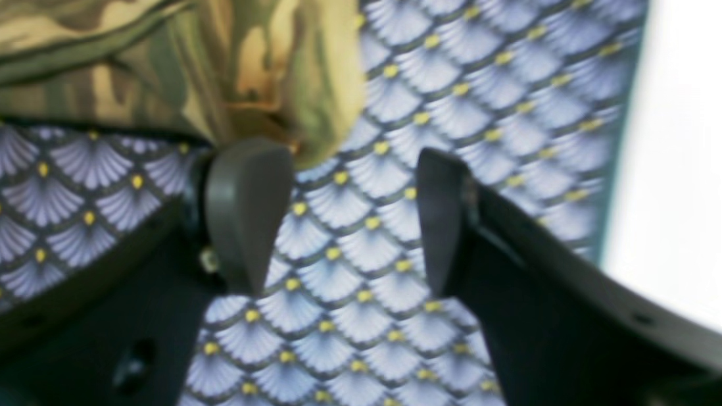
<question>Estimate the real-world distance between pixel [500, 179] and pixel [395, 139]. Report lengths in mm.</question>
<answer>around 64 mm</answer>
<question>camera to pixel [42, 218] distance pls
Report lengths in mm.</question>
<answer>around 159 mm</answer>
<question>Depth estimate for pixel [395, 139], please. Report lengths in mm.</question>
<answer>around 191 mm</answer>
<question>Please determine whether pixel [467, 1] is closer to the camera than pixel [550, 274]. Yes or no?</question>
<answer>no</answer>
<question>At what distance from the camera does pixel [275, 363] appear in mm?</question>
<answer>around 192 mm</answer>
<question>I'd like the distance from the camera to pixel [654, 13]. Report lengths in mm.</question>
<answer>around 215 mm</answer>
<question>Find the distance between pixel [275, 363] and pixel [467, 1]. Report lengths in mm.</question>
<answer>around 218 mm</answer>
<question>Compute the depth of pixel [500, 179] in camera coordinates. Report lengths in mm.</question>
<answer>around 205 mm</answer>
